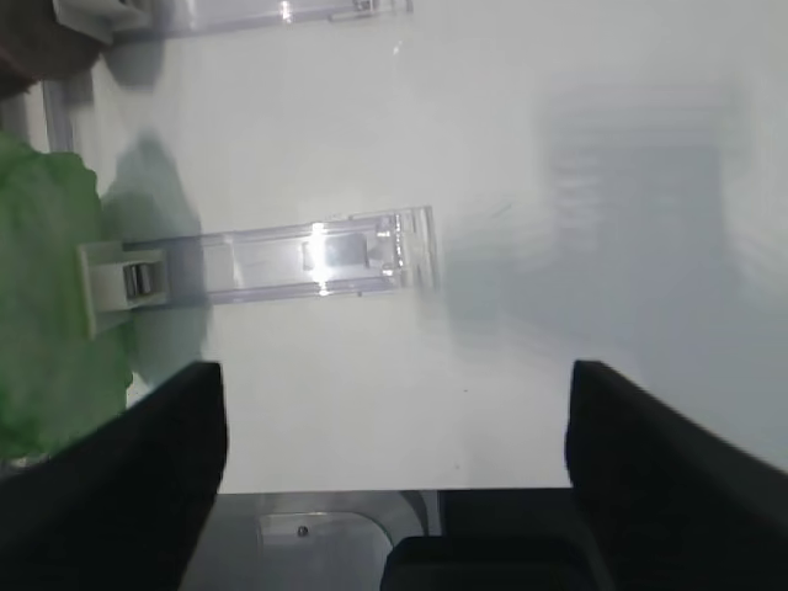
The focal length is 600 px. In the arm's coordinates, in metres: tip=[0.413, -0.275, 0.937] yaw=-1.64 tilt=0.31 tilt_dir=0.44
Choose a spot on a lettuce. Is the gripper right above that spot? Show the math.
Lettuce: pixel (44, 296)
Where the gripper would land: (445, 294)
Offset right in the image ≈ -0.141 m
Offset up in the image ≈ 0.006 m
Image right, in the arm's axes = (cos(yaw), sin(yaw)) = (cos(-1.64), sin(-1.64)) = (-0.069, -0.998)
Image up, in the arm's axes = (-sin(yaw), cos(yaw)) = (0.998, -0.069)
Move = offset right × image right + offset up × image up = -0.141 × (-0.069, -0.998) + 0.006 × (0.998, -0.069) = (0.016, 0.140) m
Goal = tip + move = (0.413, -0.275) + (0.016, 0.140) = (0.429, -0.135) m
Distance to move = √(0.016² + 0.140²) = 0.141 m
Lined up (within 0.02 m)? 0.141 ≥ 0.02, so no
